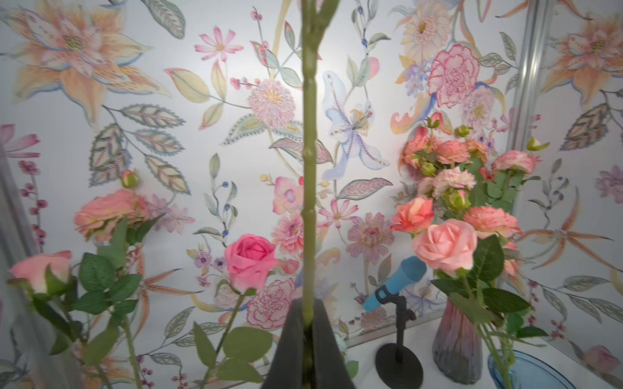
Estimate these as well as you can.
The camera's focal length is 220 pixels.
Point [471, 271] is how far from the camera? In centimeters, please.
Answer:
~27.6 cm
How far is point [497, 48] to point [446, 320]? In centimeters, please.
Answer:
~69.0 cm
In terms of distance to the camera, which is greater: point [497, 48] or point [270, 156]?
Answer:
Point [497, 48]
